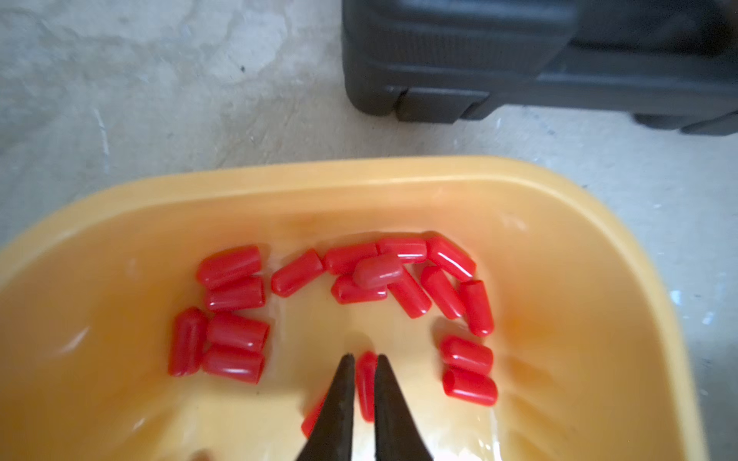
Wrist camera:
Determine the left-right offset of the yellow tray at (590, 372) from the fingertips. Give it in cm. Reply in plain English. The lateral move that lines the hand up with the yellow tray at (590, 372) is 6.4 centimetres right.
